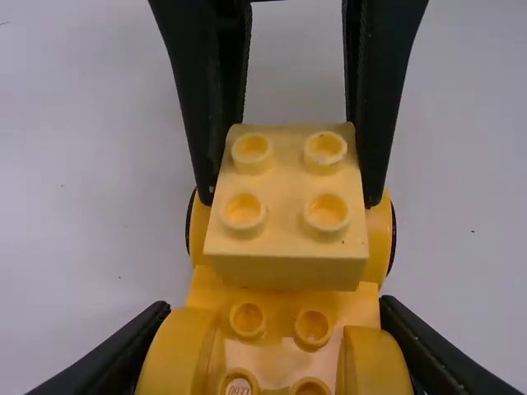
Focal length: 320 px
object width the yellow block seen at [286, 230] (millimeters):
34
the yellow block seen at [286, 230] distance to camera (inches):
3
